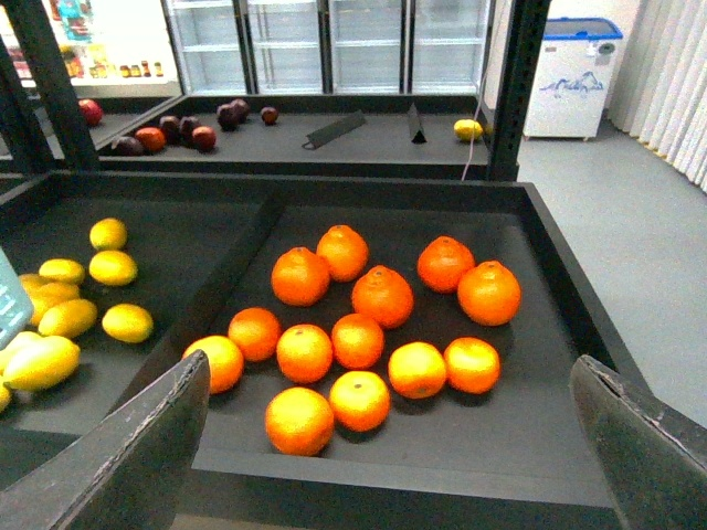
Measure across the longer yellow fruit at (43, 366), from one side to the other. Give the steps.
Actual span ≈ 6.6 cm
Opposite edges: (30, 344), (55, 386)
Span in pixels = √((55 − 30)² + (386 − 344)²) = 49 px
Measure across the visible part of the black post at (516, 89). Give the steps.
Actual span ≈ 6.3 cm
Opposite edges: (502, 86), (530, 92)
Span in pixels = √((530 − 502)² + (92 − 86)²) = 29 px
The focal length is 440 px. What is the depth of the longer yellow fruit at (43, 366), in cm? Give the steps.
Distance from the camera = focal length × actual span ÷ span in pixels = 440 × 6.6 ÷ 49 = 59.3 cm
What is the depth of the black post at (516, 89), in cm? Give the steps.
Distance from the camera = focal length × actual span ÷ span in pixels = 440 × 6.3 ÷ 29 = 95.6 cm
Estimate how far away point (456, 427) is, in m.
0.539
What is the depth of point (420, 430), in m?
0.538
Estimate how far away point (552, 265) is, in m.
0.777
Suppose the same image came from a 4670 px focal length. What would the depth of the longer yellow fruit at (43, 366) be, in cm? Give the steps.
Distance from the camera = focal length × actual span ÷ span in pixels = 4670 × 6.6 ÷ 49 = 629.0 cm
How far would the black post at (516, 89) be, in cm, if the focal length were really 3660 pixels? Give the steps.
Distance from the camera = focal length × actual span ÷ span in pixels = 3660 × 6.3 ÷ 29 = 795.1 cm
